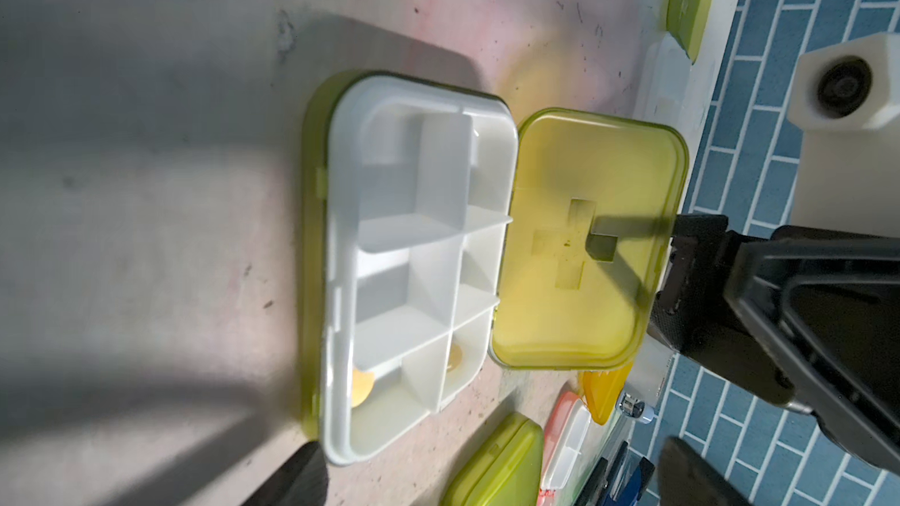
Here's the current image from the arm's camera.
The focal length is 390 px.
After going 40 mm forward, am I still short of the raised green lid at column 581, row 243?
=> yep
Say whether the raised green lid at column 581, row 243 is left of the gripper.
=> nope
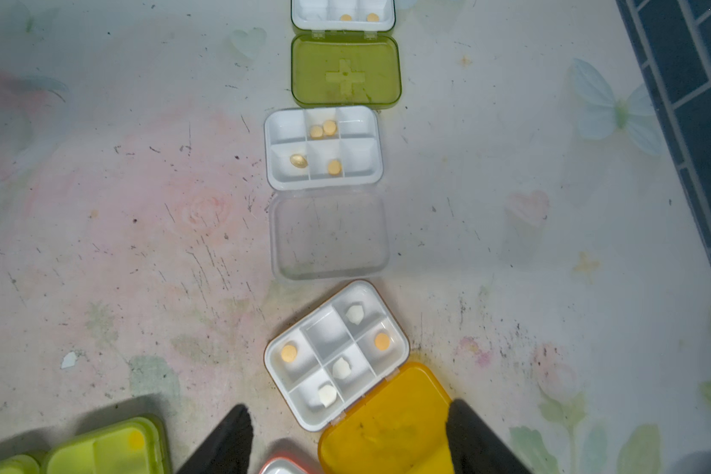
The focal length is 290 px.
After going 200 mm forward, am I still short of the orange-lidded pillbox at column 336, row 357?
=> nope
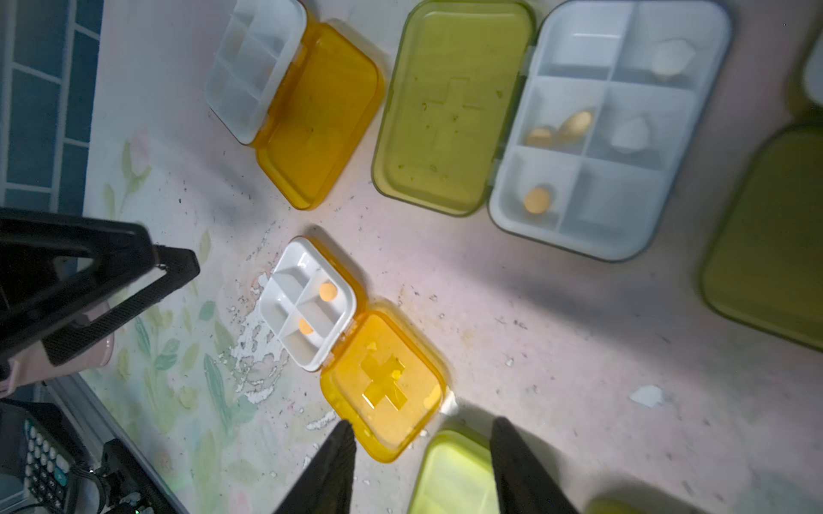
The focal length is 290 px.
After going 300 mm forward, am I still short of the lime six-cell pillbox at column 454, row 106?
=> nope
